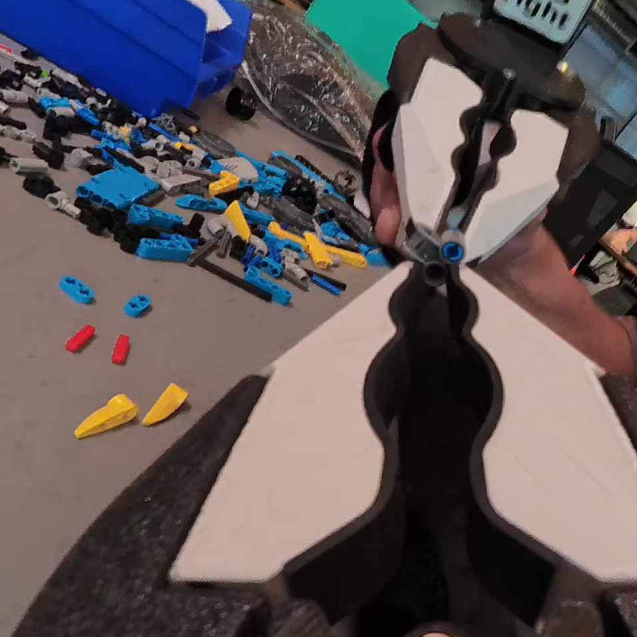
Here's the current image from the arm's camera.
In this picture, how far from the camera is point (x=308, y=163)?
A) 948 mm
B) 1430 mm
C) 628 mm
C
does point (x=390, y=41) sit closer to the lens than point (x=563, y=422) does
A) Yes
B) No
B
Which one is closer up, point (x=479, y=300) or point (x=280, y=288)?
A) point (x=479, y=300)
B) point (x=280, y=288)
A
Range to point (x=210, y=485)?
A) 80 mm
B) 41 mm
A
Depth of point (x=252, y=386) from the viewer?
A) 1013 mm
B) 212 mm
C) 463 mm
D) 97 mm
D
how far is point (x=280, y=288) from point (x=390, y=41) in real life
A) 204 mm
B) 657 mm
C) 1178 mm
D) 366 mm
C
